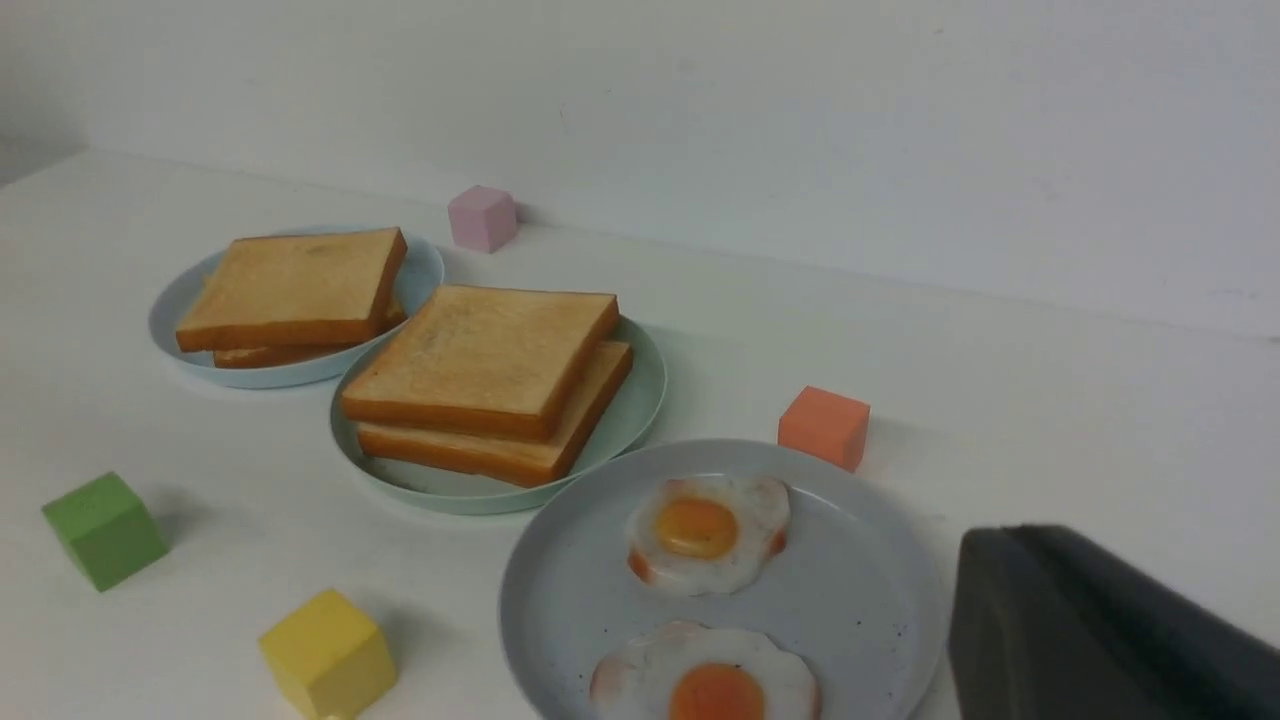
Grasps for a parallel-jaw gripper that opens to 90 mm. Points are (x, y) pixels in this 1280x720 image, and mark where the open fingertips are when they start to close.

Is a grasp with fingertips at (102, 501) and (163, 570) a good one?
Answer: Yes

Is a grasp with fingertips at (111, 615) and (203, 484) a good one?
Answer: No

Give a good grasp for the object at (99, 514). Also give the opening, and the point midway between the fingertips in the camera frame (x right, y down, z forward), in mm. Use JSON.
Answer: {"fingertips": [[64, 614], [153, 484]], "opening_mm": 84, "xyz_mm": [-265, 82, 442]}

